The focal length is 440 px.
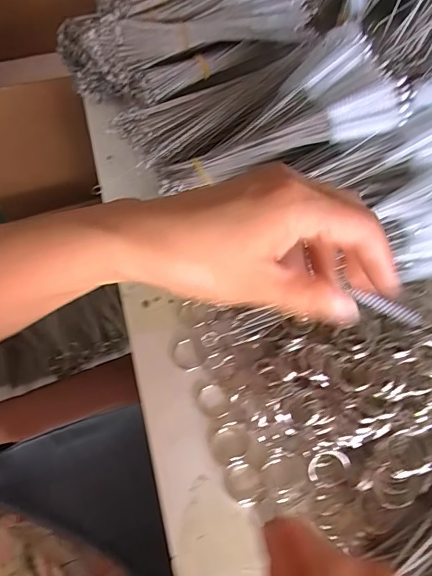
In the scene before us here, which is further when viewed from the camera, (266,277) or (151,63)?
(151,63)

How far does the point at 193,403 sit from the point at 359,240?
0.573 ft

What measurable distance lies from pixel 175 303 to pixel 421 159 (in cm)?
22.4

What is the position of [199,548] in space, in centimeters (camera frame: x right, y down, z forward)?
(-1.0, 16.2, 27.3)

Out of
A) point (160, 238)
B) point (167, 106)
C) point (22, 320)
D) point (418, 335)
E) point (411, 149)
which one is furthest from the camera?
point (167, 106)

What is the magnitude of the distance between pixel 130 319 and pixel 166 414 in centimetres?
8.4

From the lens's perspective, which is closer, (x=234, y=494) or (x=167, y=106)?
(x=234, y=494)

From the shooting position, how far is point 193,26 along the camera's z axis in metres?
0.432

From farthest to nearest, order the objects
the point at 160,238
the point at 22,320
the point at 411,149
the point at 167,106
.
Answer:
the point at 167,106, the point at 411,149, the point at 22,320, the point at 160,238

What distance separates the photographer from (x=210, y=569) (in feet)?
0.873

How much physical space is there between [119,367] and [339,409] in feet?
1.286

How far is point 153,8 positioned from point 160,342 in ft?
1.108

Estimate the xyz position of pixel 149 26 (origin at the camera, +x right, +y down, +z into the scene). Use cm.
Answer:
(-6.3, -24.7, 41.3)

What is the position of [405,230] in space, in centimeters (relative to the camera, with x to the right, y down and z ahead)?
(14.1, -4.3, 32.4)

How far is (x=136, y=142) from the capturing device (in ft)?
1.326

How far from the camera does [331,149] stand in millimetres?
355

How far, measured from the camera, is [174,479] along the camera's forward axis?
29.4 cm

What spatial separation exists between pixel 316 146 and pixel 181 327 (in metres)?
0.182

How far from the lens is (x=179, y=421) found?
1.025 feet

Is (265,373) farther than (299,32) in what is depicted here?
No

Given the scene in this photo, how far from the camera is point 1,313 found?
249 mm

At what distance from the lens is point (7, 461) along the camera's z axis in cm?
40.7

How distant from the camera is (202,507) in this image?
0.284m
